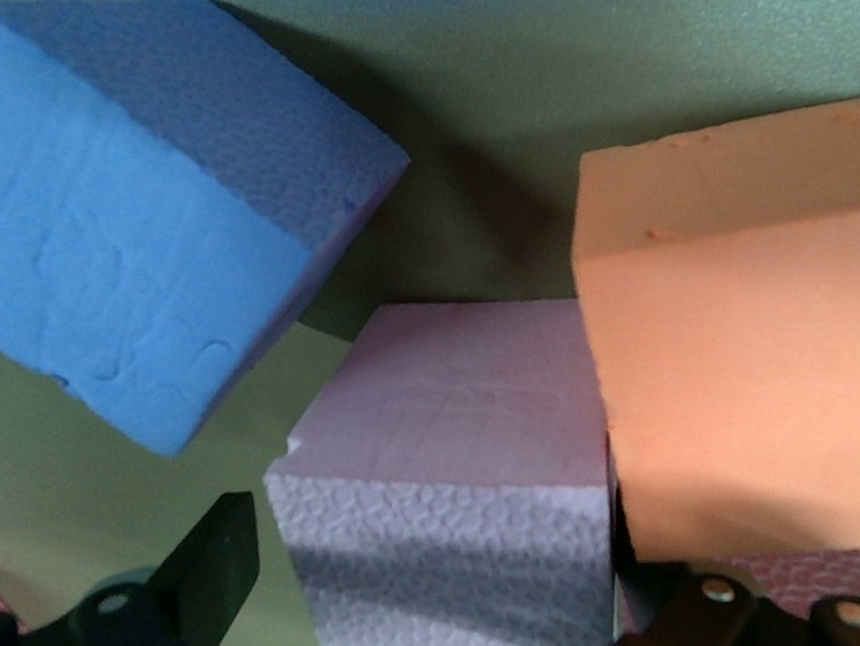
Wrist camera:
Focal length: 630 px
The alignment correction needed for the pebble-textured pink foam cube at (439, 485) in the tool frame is 0.4 centimetres to the right and 3.2 centimetres up.
